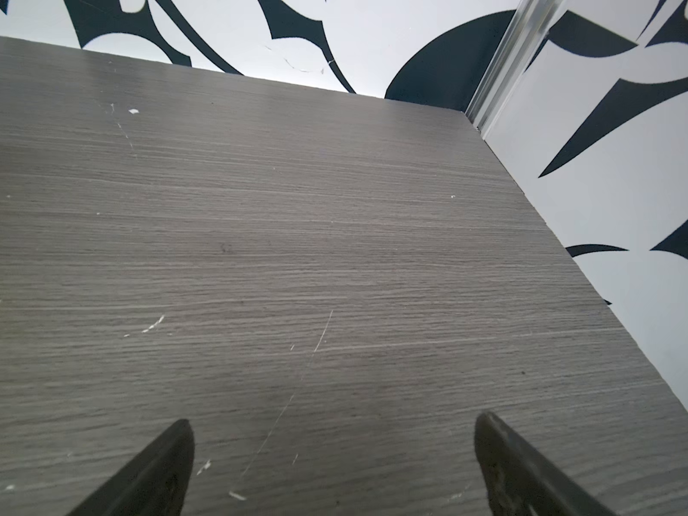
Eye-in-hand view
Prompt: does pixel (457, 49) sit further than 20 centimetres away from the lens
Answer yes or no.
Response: Yes.

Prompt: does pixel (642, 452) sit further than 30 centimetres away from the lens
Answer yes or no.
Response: No.

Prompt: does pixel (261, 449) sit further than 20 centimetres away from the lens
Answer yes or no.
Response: No.

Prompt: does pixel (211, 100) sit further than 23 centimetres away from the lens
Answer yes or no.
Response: Yes.

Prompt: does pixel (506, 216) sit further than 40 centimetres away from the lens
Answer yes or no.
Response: No.

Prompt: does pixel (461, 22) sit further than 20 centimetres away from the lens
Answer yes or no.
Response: Yes.

